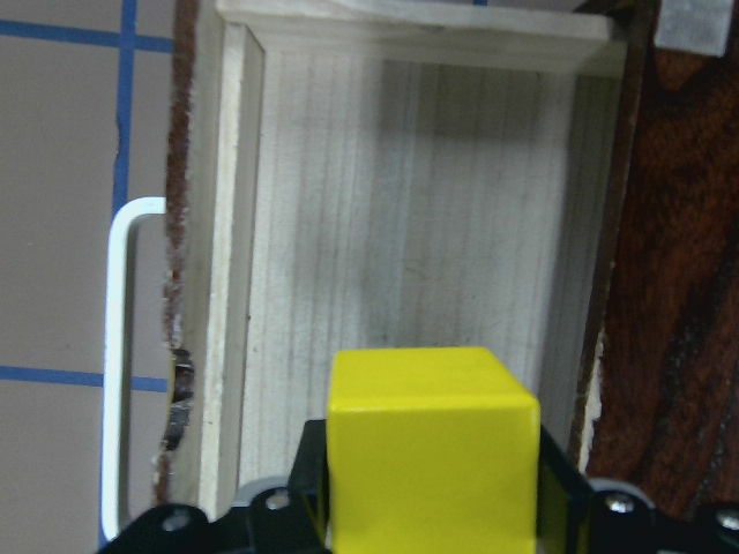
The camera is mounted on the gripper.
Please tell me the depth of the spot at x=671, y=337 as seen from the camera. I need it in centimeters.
18.9 cm
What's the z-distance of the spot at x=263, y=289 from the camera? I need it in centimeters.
27.0 cm
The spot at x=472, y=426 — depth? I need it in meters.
0.136 m
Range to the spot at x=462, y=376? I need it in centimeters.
15.1 cm
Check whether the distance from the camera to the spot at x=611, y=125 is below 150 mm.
No
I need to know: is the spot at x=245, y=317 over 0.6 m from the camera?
No
